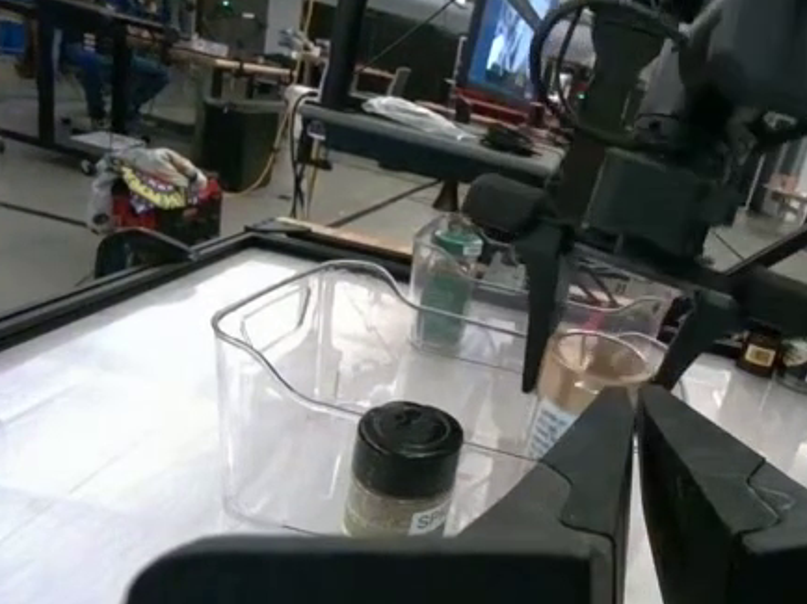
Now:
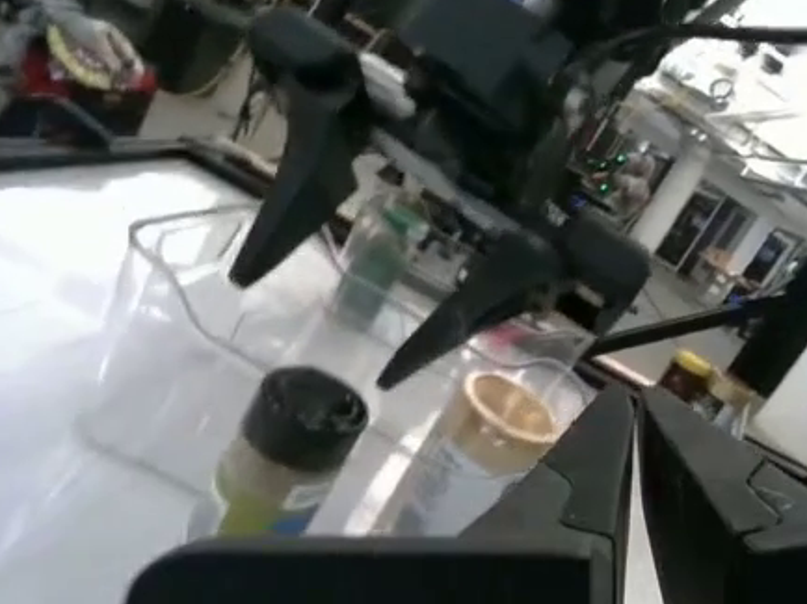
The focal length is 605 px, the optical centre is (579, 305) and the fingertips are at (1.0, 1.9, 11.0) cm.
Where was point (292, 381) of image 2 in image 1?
[386, 418]
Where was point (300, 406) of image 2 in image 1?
[398, 439]
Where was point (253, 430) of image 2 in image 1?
[362, 471]
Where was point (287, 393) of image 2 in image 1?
[382, 430]
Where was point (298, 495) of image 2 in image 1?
[419, 521]
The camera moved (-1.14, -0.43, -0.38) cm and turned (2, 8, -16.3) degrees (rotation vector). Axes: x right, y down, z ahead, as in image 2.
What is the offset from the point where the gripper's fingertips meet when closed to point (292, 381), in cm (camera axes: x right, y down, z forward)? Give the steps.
Same point in image 1: (386, 418)
Lens distortion: small
Corrected for the turn = (386, 418) rotated by (-2, -8, 16.3) degrees = (258, 372)
Shift in x = 258 - 292 = -34 px
Pixels from centre = 258 - 579 = -321 px
Depth = (focal length * move right - pixels from centre * move ahead) / shift = (605 * (-1.14) - (-321) * (-0.38)) / (-34) = (-689.7 - 121.98) / (-34) = -811.68 / (-34) = 23.9 cm
Right of the camera = (x - centre x) * depth / focal length = (292 - 579) * 23.9 / 605 = -11.3 cm
Down from the camera = (y - centre y) * depth / focal length = (381 - 305) * 23.9 / 605 = 3.0 cm
Offset = (right, down, depth) - fingertips = (-11.3, 3.0, 23.9) - (1.0, 1.9, 11.0) = (-12.3, 1.1, 12.9) cm
Between the fingers? no
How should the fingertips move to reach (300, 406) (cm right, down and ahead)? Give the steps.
Same point in image 1: (398, 439)
Lens distortion: small
Corrected for the turn = (398, 439) rotated by (-2, -8, 16.3) degrees = (264, 397)
Shift in x = 264 - 300 = -36 px
Pixels from centre = 264 - 579 = -315 px
Depth = (focal length * move right - pixels from centre * move ahead) / shift = (605 * (-1.14) - (-315) * (-0.38)) / (-36) = (-689.7 - 119.7) / (-36) = -809.4 / (-36) = 22.5 cm
Right of the camera = (x - centre x) * depth / focal length = (300 - 579) * 22.5 / 605 = -10.4 cm
Down from the camera = (y - centre y) * depth / focal length = (406 - 305) * 22.5 / 605 = 3.8 cm
Offset = (right, down, depth) - fingertips = (-10.4, 3.8, 22.5) - (1.0, 1.9, 11.0) = (-11.4, 1.9, 11.5) cm
Between the fingers? no
